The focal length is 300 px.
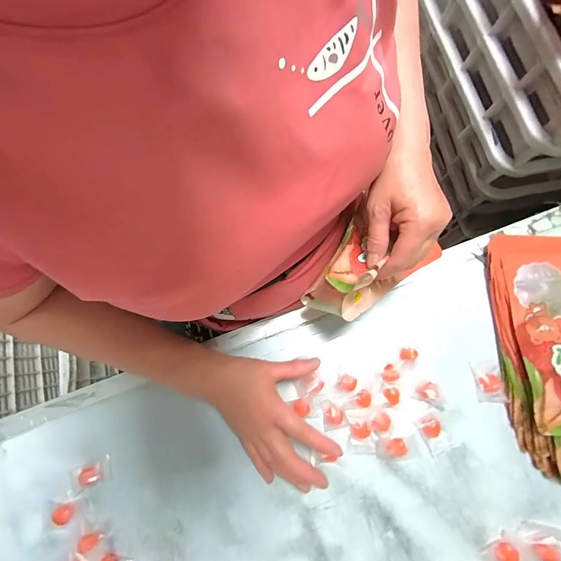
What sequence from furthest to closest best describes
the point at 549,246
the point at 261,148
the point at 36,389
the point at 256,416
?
the point at 36,389, the point at 549,246, the point at 256,416, the point at 261,148

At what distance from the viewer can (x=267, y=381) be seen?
1.125ft

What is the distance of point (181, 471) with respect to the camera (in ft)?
1.206

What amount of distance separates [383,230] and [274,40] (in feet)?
0.628

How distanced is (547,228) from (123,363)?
1.935 ft

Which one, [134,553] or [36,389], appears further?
[36,389]

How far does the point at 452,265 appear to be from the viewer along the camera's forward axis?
0.430 metres

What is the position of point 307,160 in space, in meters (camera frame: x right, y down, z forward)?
(0.019, -0.087, 0.215)

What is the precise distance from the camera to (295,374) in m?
0.347

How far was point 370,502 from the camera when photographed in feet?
1.167

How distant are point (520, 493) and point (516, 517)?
27mm

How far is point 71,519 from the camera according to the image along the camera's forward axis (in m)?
0.358

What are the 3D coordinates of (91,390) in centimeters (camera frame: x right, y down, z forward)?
(-25.1, 14.6, 39.6)

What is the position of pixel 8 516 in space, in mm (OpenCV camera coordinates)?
(-329, 285, 361)

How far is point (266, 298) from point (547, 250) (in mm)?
388

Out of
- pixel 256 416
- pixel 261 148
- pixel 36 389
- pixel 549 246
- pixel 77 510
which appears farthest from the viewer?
pixel 36 389

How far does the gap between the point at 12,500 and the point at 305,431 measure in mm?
371

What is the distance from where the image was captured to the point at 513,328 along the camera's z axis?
1.238 feet

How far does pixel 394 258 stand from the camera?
289 millimetres

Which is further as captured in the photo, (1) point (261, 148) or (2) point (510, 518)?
(2) point (510, 518)

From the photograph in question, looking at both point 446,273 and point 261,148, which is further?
point 446,273

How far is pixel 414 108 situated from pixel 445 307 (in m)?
0.264

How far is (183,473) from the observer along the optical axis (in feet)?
1.205
